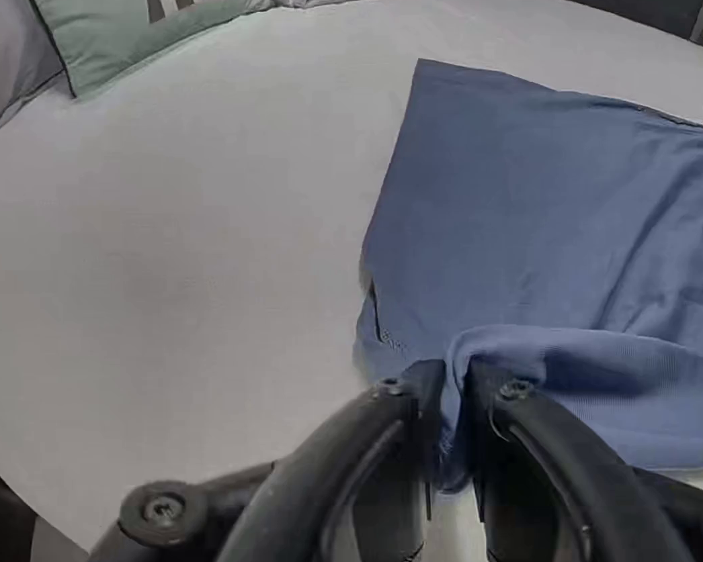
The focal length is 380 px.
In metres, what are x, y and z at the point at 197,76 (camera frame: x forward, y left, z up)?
(0.374, 0.186, 0.212)

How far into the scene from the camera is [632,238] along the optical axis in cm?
20.5

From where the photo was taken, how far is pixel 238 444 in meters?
0.15

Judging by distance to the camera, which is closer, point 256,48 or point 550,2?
point 256,48

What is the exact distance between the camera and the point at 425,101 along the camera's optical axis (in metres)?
0.33

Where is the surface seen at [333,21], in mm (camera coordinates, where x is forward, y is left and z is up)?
(504, 52, 393)

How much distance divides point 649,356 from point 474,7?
0.78 metres

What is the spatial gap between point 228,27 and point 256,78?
0.23 meters

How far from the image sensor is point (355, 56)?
1.316 ft

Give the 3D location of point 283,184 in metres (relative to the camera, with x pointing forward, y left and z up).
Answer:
(0.255, 0.048, 0.063)

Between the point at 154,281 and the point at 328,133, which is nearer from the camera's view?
the point at 154,281

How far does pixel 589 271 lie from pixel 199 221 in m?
0.24

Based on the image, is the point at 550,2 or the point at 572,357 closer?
the point at 572,357

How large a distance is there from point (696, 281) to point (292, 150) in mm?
305

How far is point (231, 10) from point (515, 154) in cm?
51.5

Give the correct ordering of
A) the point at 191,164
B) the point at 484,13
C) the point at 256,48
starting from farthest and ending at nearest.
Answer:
the point at 484,13 > the point at 256,48 > the point at 191,164

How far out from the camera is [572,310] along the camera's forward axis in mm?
178

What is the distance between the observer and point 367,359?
175 millimetres

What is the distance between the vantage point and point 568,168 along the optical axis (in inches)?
10.11

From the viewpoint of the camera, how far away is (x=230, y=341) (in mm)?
185

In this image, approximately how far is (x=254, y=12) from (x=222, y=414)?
0.64m

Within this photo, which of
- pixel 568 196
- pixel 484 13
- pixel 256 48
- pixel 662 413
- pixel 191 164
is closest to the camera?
pixel 662 413

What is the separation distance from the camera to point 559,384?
14.2 cm
